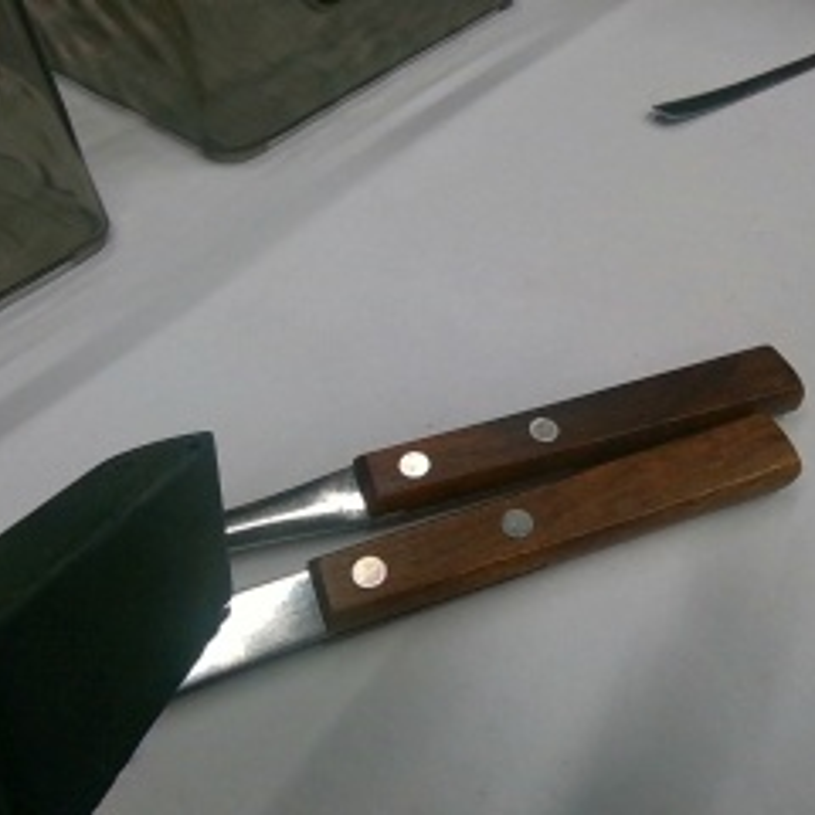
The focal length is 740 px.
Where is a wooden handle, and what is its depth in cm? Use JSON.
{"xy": [483, 545], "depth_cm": 13.3}
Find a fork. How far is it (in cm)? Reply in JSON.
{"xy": [419, 477], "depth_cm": 14.0}
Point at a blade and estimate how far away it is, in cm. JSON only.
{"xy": [273, 623], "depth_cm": 12.6}
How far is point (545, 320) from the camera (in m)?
0.18
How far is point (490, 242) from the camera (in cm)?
19.8
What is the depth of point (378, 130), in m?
0.22
